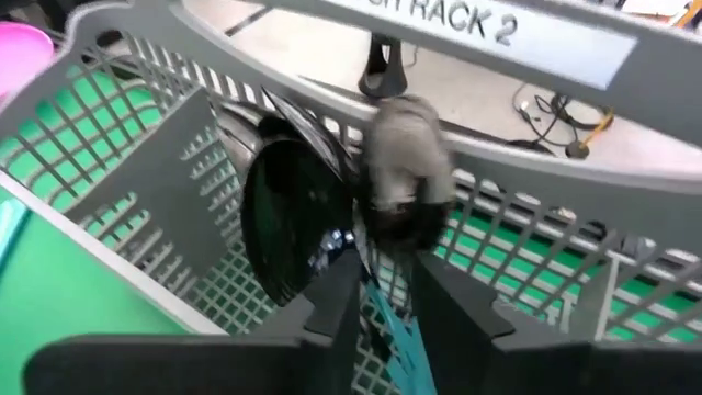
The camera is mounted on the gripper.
What left-right shift would put the TCP in line with the basket @ [101, 131]? Use a full sentence. To line the gripper up with the basket @ [101, 131], it needs to move 152 millimeters to the left.
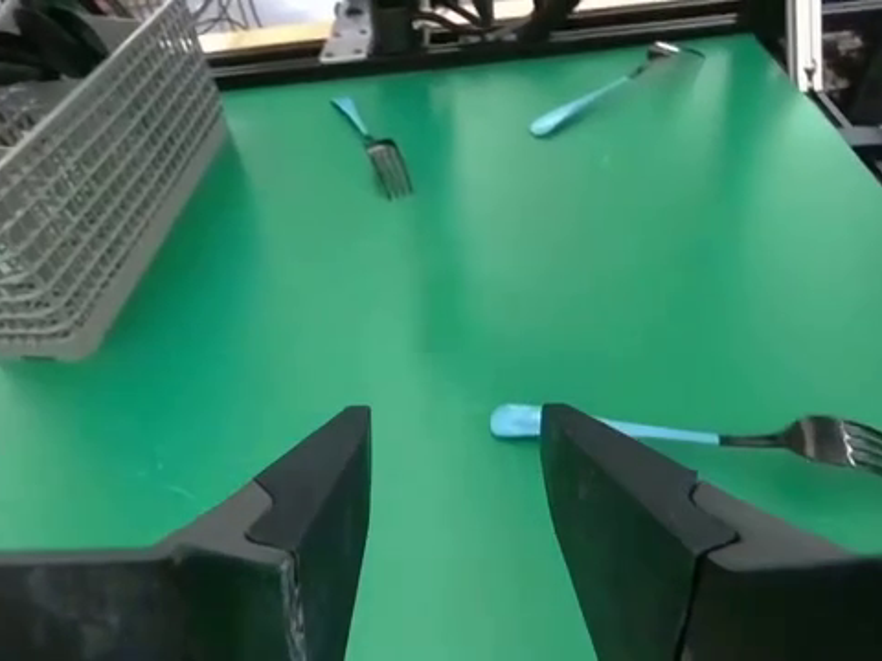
What left-right shift would put the TCP in line with the light blue handle @ [515, 421]? Use a full sentence. To line the gripper up with the light blue handle @ [515, 421], it needs to move 47 millimeters to the right.
